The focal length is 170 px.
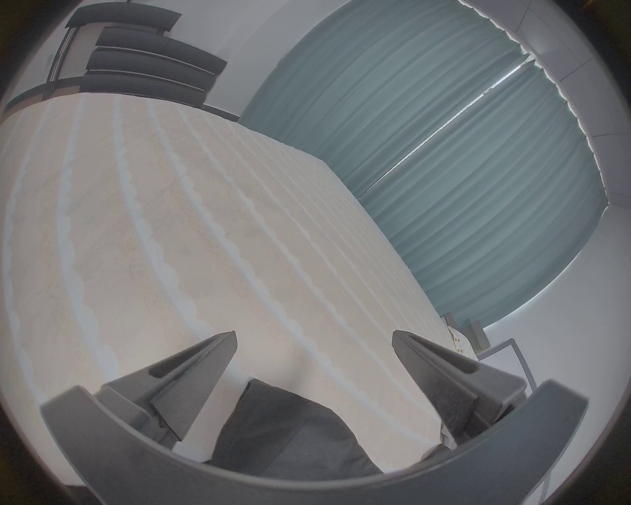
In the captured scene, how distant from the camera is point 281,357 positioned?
152 mm

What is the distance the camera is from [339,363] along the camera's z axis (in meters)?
0.20

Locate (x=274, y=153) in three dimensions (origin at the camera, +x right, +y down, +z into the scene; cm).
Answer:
(-13.0, -31.8, 49.0)

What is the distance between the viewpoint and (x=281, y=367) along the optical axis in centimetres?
14.5

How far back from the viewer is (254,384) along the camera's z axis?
0.377ft

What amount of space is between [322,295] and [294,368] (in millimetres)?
118

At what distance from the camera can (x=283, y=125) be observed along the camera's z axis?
1398 millimetres

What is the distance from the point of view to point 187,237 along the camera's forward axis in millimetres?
151

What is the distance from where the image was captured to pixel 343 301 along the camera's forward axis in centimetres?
28.2

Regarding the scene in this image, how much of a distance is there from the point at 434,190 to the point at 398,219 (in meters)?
0.36

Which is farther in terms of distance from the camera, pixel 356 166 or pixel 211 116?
pixel 356 166

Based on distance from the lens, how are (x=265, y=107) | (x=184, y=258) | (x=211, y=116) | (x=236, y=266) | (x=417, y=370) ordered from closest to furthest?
(x=417, y=370) → (x=184, y=258) → (x=236, y=266) → (x=211, y=116) → (x=265, y=107)

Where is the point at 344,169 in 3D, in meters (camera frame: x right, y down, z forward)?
(0.248, -0.685, 1.310)

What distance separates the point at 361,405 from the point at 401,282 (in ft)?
1.87

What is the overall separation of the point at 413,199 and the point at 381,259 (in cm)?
85.6

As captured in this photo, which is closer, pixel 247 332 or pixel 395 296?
pixel 247 332

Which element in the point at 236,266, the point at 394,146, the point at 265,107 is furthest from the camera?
the point at 265,107

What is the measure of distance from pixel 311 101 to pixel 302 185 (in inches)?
54.15

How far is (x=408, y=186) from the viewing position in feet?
3.77

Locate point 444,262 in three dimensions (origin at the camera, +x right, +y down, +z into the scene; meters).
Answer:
(1.052, 0.080, 1.181)

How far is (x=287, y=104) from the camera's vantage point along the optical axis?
4.288 ft

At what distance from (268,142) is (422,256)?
133.8cm

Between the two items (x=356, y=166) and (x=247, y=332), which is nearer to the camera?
(x=247, y=332)
